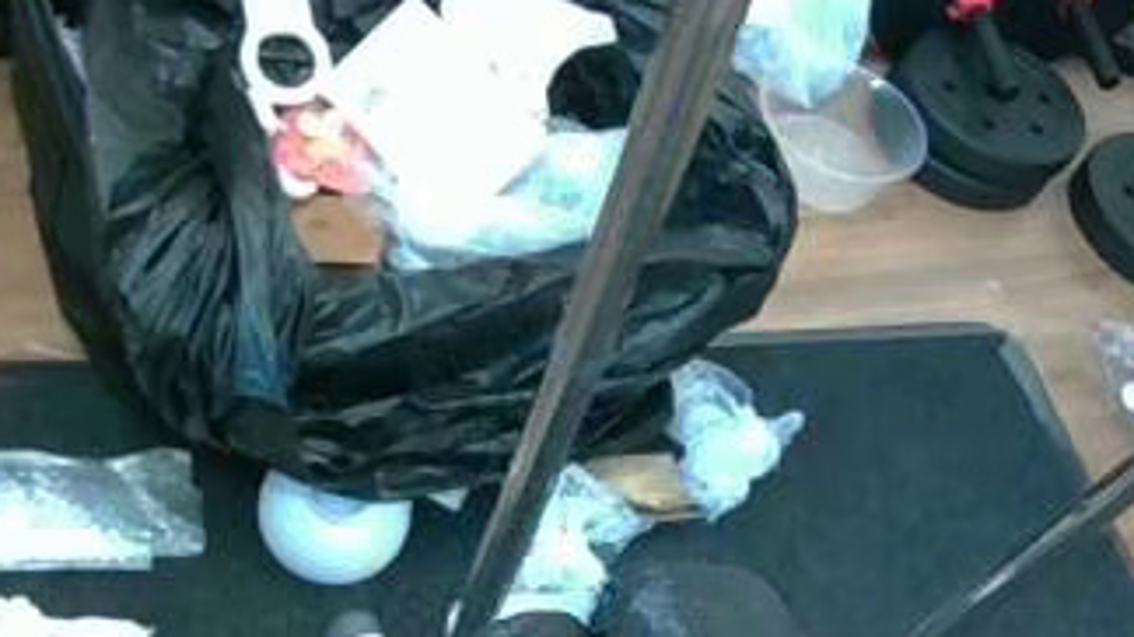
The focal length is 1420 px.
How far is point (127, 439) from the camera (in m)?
0.944
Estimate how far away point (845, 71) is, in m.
1.316
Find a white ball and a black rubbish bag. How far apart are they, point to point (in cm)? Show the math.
White ball: pixel (337, 540), depth ≈ 89.7 cm
Black rubbish bag: pixel (383, 383), depth ≈ 87.4 cm
Offset across the image ≈ 10.4 cm
Depth offset = 89.7 - 87.4 = 2.3 cm
Straight-line distance = sqrt(offset across the image^2 + depth offset^2) = sqrt(10.4^2 + 2.3^2) = 10.7 cm
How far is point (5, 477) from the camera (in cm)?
89.6
